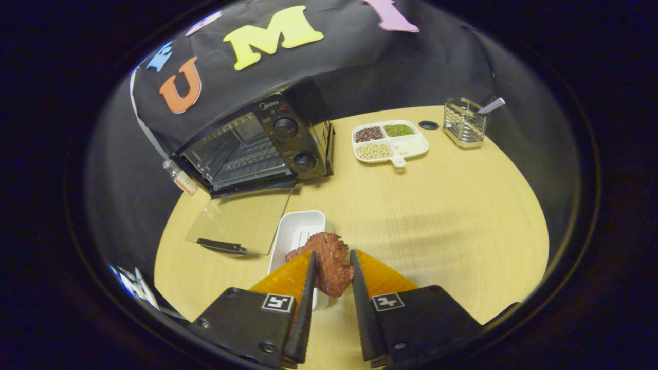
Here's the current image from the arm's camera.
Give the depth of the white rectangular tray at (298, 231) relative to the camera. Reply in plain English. Estimated at 24.1 cm.
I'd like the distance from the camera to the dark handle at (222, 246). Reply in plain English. Its depth is about 21.4 cm.
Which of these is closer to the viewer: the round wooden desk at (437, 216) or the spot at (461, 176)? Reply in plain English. I'd say the round wooden desk at (437, 216).
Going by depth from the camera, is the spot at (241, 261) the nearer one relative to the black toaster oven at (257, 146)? Yes
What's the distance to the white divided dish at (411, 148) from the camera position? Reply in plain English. It's 31.1 cm away.
